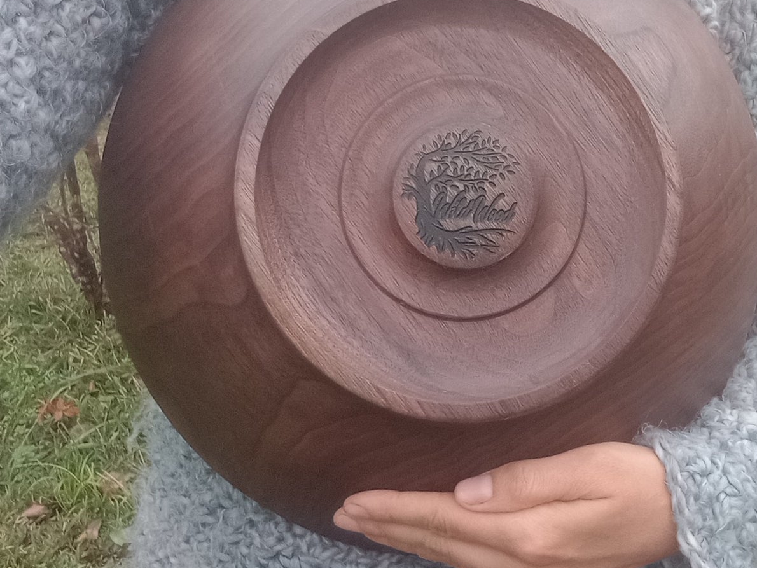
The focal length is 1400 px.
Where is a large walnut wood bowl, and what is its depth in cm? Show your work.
Location: (425, 199)
Edge pixels: (104, 272), (752, 130)
Size in pixels = sqrt((752 - 104)**2 + (272 - 130)**2) = 663 px
Actual size ~ 34.0 cm
Depth = focal length * actual size / size in pixels = 1400 * 34.0 / 663 = 71.8 cm
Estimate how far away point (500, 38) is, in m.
0.719
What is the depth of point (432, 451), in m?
0.715
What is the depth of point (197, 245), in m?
0.701
